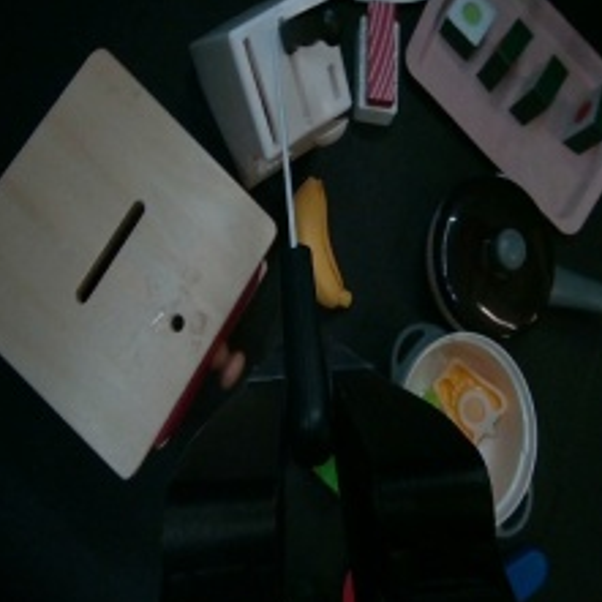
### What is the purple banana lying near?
The banana is yellow, not purple, and it lies near the knife.

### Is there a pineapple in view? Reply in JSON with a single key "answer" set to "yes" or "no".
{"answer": "no"}

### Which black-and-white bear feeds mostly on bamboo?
the giant panda

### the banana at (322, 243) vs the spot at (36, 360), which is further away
The banana at (322, 243).

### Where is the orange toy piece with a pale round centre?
in the white pot

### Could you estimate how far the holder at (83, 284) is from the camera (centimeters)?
26 cm.

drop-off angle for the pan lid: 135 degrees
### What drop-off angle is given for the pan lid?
The drop-off angle for the pan lid is 135 degrees.

